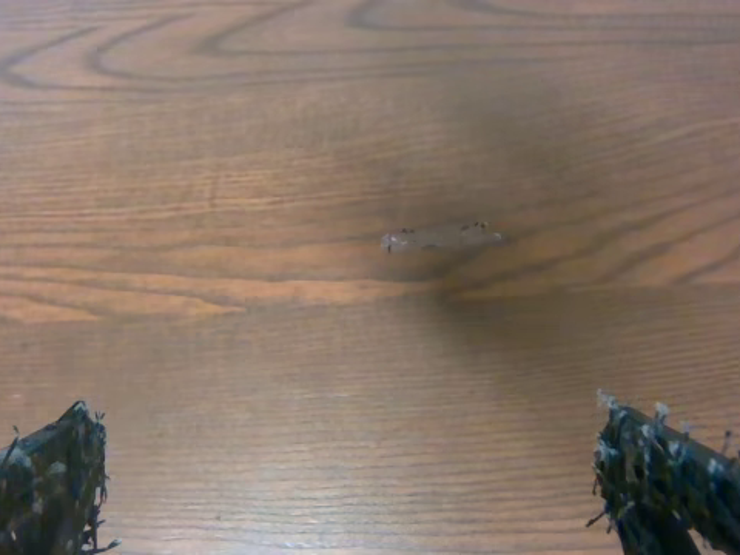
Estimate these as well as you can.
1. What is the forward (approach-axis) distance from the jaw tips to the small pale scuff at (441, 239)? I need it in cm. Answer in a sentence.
Measured along the approach axis, the fingertips are short of the small pale scuff at (441, 239) by 25.6 cm.
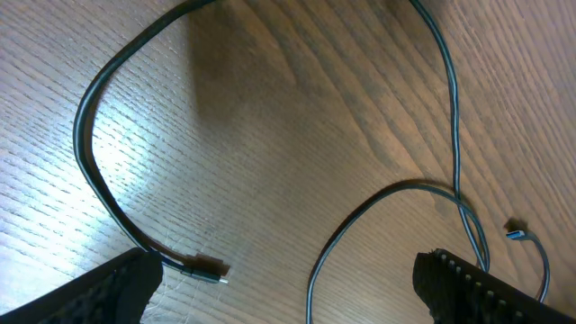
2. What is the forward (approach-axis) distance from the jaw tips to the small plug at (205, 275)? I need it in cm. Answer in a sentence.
Measured along the approach axis, the fingertips are short of the small plug at (205, 275) by 8.0 cm.
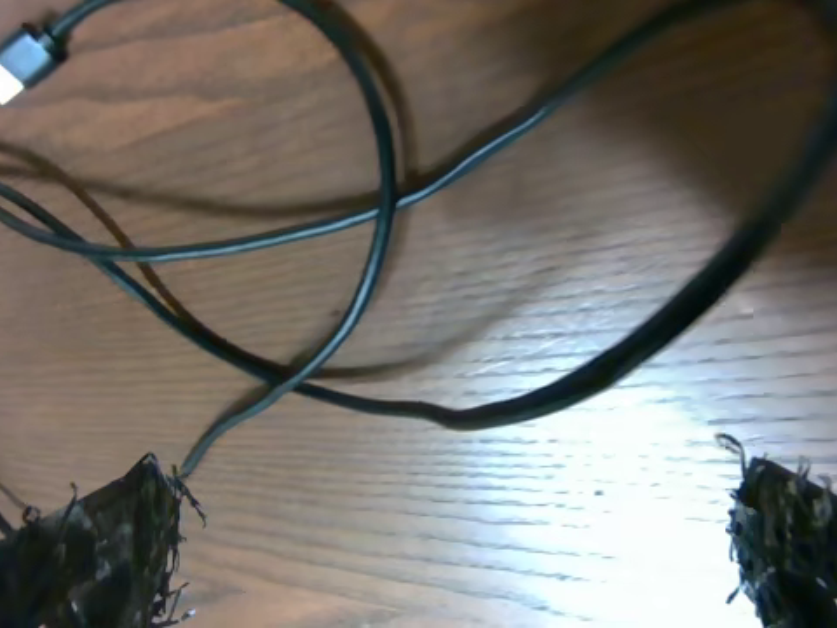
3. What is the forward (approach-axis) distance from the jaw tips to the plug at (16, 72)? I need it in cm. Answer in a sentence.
Measured along the approach axis, the fingertips are short of the plug at (16, 72) by 14.2 cm.
